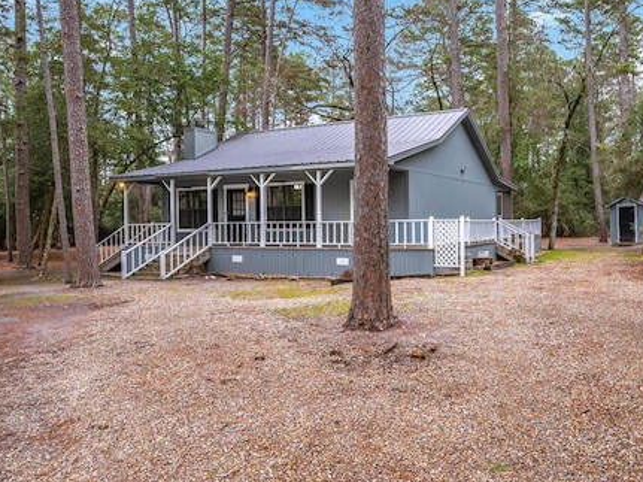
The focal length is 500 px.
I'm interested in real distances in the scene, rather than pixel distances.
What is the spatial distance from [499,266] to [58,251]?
22.9m

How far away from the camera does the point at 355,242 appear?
5814mm

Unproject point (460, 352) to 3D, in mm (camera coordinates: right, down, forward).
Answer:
(1390, 1113, 4862)

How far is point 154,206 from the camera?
104 feet

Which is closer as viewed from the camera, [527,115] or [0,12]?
[0,12]

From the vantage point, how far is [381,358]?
481 centimetres

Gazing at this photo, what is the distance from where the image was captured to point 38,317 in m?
8.15

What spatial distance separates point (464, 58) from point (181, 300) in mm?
21511

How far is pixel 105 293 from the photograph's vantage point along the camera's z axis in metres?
10.8

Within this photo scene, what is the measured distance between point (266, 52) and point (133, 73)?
6.15 m

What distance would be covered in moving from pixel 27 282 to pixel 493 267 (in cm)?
1200

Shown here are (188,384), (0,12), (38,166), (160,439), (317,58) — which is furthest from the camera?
(317,58)

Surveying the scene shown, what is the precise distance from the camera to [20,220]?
1694 cm

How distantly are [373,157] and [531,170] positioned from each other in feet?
73.8

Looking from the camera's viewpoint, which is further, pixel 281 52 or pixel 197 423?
pixel 281 52

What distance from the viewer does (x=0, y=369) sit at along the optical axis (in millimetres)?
5287

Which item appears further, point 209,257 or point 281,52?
point 281,52

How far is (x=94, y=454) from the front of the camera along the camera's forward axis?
3.26 m

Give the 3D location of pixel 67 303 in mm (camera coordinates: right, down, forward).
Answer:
(-4478, 1109, 9443)

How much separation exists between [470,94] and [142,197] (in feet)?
57.5

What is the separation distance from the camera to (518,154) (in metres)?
25.3

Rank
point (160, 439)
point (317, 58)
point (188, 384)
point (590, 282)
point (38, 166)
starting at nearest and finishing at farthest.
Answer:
point (160, 439) → point (188, 384) → point (590, 282) → point (38, 166) → point (317, 58)

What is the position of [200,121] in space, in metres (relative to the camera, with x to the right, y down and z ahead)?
(-4.40, -4.44, 18.92)
